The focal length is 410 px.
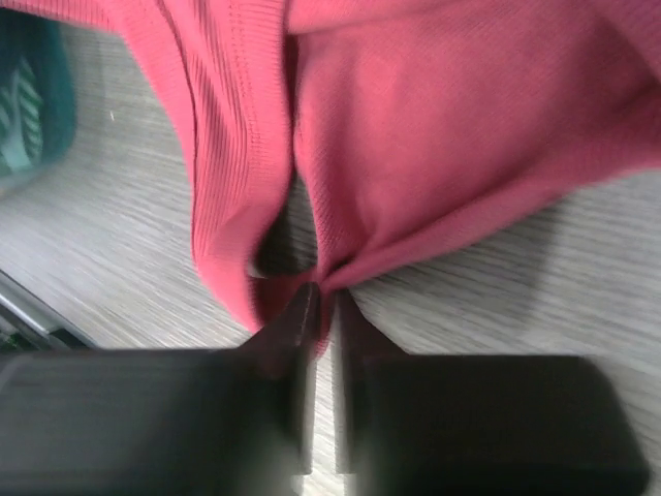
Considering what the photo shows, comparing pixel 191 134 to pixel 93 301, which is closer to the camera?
pixel 191 134

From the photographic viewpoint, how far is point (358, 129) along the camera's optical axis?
12.9 cm

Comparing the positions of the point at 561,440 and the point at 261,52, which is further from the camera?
the point at 261,52

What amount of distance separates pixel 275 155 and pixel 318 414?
11.8 cm

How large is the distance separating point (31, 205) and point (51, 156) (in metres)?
0.08

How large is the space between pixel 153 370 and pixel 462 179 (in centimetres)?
10.3

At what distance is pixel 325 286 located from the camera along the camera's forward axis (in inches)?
5.72

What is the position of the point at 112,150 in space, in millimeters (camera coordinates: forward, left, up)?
(224, 123, 54)

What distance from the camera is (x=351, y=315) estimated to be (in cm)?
11.1

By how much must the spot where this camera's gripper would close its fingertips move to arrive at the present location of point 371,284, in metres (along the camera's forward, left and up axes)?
(0.000, -0.017, 0.004)

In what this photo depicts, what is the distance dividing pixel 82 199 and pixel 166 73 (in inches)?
5.64

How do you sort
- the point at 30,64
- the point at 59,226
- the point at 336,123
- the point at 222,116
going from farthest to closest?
the point at 59,226 → the point at 30,64 → the point at 222,116 → the point at 336,123

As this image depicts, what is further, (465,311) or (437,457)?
(465,311)

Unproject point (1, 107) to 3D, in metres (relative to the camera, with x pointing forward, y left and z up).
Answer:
(0.207, 0.171, 0.072)

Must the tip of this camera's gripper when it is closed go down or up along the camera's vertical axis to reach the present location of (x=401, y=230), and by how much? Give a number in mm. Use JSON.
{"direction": "up", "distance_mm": 23}

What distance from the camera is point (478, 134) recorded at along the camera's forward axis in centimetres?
11.0

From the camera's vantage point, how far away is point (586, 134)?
9.9 centimetres

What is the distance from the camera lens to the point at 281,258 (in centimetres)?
17.2

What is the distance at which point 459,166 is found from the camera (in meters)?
0.12

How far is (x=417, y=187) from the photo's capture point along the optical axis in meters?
0.12

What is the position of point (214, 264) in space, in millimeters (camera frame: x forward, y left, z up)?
(168, 49, -7)

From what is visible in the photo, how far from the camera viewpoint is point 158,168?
0.20 metres

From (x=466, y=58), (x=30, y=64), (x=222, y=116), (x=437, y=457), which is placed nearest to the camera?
(x=437, y=457)

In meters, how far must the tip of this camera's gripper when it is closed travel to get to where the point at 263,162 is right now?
0.06

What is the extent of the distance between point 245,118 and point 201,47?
0.03m

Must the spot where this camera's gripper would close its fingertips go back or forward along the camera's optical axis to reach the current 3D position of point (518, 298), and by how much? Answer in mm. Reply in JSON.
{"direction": "back", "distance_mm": 28}

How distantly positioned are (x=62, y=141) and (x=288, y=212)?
0.18m
